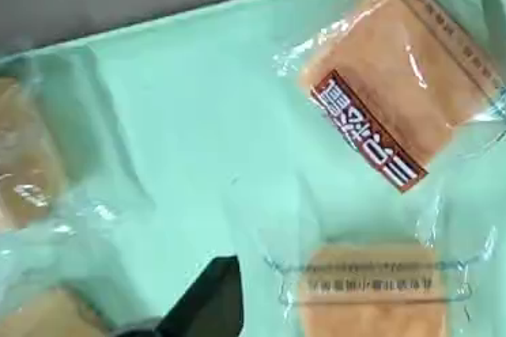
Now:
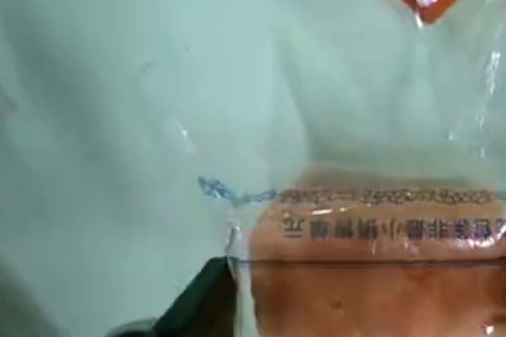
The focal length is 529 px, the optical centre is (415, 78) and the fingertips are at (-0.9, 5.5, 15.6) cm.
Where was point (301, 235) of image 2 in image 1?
[321, 290]
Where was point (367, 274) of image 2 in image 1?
[359, 308]
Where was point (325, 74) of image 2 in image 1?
[337, 190]
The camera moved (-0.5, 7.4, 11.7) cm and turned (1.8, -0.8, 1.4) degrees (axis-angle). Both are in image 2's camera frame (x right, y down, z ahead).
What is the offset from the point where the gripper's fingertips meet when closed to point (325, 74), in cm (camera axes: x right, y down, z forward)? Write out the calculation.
Match in image 1: (337, 190)
Lens distortion: small
Without the rotation = (337, 190) rotated by (-1.8, 0.8, -1.4) degrees = (347, 209)
Parallax in y = 209 - 74 = 135 px
Pixels from centre = 209 - 78 = 131 px
Depth = (focal length * move down - pixels from centre * move ahead) / parallax = (529 * 7.4 - 131 * 11.7) / 135 = (3914.6 - 1532.7) / 135 = 2381.9 / 135 = 17.6 cm
Right of the camera = (x - centre x) * depth / focal length = (325 - 415) * 17.6 / 529 = -3.0 cm
Down from the camera = (y - centre y) * depth / focal length = (74 - 78) * 17.6 / 529 = -0.1 cm
From the fingertips = (right, down, depth) - fingertips = (-3.0, -0.1, 17.6) - (-0.9, 5.5, 15.6) = (-2.1, -5.6, 2.0) cm
Between the fingers? no
